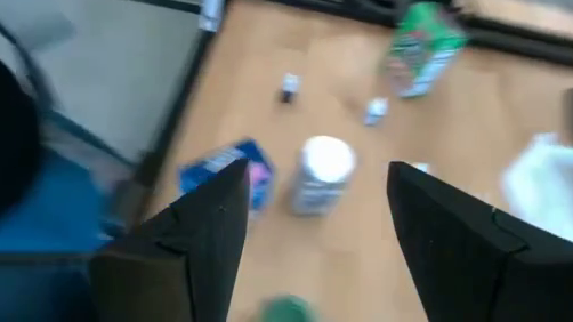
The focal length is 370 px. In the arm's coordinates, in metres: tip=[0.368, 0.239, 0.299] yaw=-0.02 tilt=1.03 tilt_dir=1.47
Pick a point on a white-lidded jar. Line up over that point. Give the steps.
White-lidded jar: at (327, 163)
Going straight down, the gripper lands at: (269, 311)
Gap right in the image: about 0.051 m
Gap up in the image: about 0.128 m
Image right, in the arm's axes = (cos(yaw), sin(yaw)) = (cos(-0.02), sin(-0.02)) = (1.000, -0.020)
Image up, in the arm's axes = (-sin(yaw), cos(yaw)) = (0.020, 1.000)
Move = gap right * image right + gap up * image up = 0.051 * (1.000, -0.020) + 0.128 * (0.020, 1.000) = (0.054, 0.127) m
Goal = tip + move = (0.368, 0.239) + (0.054, 0.127) = (0.422, 0.366) m
Distance to move = sqrt(0.054^2 + 0.127^2) = 0.138 m
Already lined up (within 0.02 m)? 0.138 >= 0.02, so no
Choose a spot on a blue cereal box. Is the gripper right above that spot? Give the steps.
Blue cereal box: at (194, 174)
Going straight down, the gripper lands at: (269, 311)
Gap right in the image: about -0.066 m
Gap up in the image: about 0.097 m
Image right, in the arm's axes = (cos(yaw), sin(yaw)) = (cos(-0.02), sin(-0.02)) = (1.000, -0.020)
Image up, in the arm's axes = (-sin(yaw), cos(yaw)) = (0.020, 1.000)
Move = gap right * image right + gap up * image up = -0.066 * (1.000, -0.020) + 0.097 * (0.020, 1.000) = (-0.064, 0.098) m
Goal = tip + move = (0.368, 0.239) + (-0.064, 0.098) = (0.304, 0.337) m
Distance to move = sqrt((-0.064)^2 + 0.098^2) = 0.117 m
Lined up (within 0.02 m)? 0.117 >= 0.02, so no
